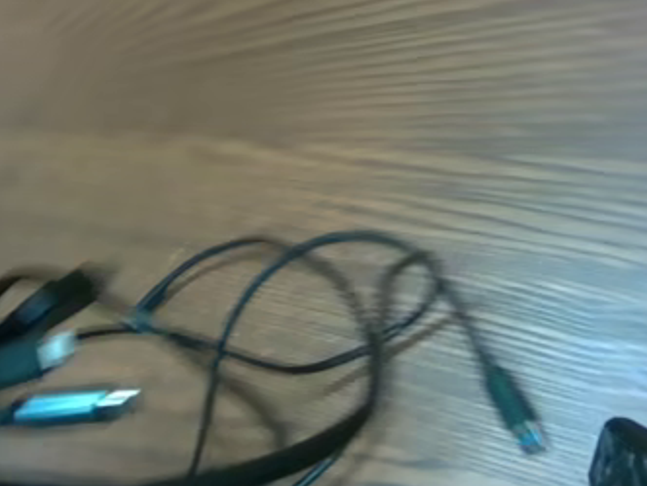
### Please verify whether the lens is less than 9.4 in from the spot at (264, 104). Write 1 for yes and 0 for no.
0

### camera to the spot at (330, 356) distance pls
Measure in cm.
35.1 cm

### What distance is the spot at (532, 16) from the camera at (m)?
0.370 m

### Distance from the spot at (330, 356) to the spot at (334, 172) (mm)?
112 mm

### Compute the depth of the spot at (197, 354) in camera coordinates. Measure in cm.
38.6 cm

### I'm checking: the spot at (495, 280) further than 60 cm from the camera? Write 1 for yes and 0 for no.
0

